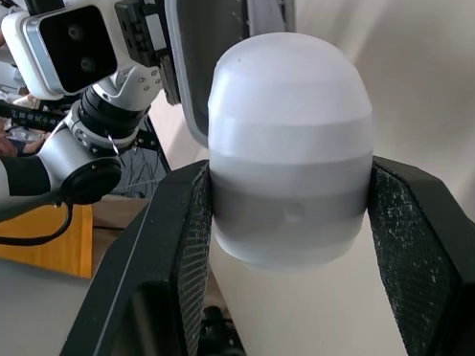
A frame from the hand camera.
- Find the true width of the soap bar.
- In reality, the soap bar is 40 mm wide.
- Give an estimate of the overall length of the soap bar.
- The estimated length of the soap bar is 61 mm.
